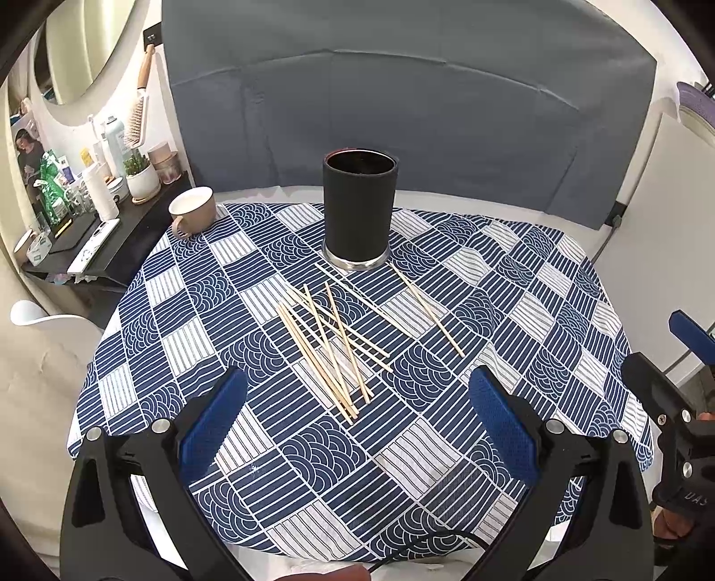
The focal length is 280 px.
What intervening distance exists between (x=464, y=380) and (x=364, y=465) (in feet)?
0.541

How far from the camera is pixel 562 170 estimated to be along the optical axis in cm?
49.0

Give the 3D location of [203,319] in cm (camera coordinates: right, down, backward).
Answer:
(-22.9, 4.3, -36.5)

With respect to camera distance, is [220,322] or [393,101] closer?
[220,322]

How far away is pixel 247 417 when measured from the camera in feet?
0.924

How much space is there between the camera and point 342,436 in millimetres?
275

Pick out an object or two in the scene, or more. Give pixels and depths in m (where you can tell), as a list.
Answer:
- beige mug (192, 209): 0.443 m
- white chair (40, 319)
- blue-and-white patterned tablecloth (514, 276): 0.437 m
- dark side shelf (132, 236): 0.412 m
- upright black cylindrical holder (359, 208): 0.361 m
- grey cloth backdrop (402, 120): 0.470 m

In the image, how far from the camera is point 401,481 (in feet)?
0.792

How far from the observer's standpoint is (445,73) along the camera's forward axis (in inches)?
14.94

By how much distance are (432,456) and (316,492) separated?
133mm

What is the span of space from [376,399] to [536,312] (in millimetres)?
305

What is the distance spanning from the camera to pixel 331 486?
0.775 ft

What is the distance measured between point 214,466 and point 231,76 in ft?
2.167

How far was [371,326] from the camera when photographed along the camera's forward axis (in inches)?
14.64

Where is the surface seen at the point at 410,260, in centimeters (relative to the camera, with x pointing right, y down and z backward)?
(9.1, -5.1, -45.9)

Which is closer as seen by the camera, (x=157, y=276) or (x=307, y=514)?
(x=307, y=514)

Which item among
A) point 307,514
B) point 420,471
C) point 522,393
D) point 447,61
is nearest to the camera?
point 307,514

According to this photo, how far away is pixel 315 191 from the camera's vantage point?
615 mm
